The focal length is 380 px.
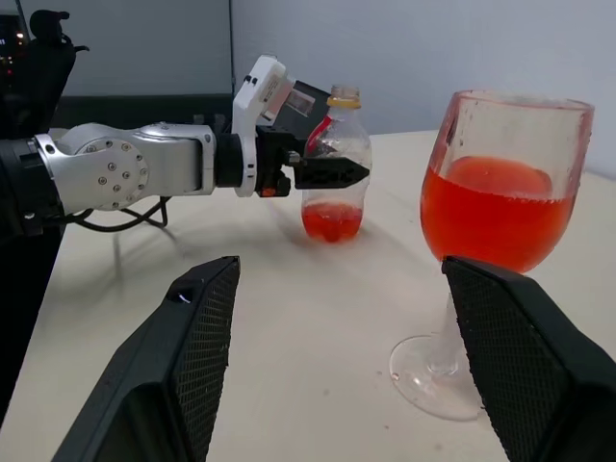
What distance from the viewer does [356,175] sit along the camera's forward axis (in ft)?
1.207

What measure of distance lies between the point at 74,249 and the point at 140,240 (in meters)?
0.064

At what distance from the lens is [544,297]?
0.241ft

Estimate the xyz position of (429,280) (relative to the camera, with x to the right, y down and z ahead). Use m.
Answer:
(0.116, 0.046, 0.359)

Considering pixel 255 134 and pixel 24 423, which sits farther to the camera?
pixel 255 134

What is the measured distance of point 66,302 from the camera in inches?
12.51

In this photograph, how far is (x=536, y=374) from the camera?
0.065 m

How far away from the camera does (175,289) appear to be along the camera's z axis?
7.9 centimetres

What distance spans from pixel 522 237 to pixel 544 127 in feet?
0.159

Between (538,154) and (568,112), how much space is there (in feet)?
0.064

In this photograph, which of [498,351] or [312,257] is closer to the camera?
[498,351]

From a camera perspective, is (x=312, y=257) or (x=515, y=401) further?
(x=312, y=257)

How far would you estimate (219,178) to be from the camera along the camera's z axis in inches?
13.68

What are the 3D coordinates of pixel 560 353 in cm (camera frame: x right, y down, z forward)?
(4.1, 2.0, 6.2)

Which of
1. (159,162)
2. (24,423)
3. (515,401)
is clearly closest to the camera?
(515,401)

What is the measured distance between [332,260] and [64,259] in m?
0.266

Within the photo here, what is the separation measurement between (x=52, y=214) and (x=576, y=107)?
329mm

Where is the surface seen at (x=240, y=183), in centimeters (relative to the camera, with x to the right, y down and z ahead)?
(-6.2, -4.6, 35.5)

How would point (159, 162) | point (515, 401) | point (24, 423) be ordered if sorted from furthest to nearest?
1. point (159, 162)
2. point (24, 423)
3. point (515, 401)

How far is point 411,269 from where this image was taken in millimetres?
374

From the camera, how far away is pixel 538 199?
6.55 inches

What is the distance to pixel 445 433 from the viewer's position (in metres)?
0.231

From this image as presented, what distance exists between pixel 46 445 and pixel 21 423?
0.026 meters
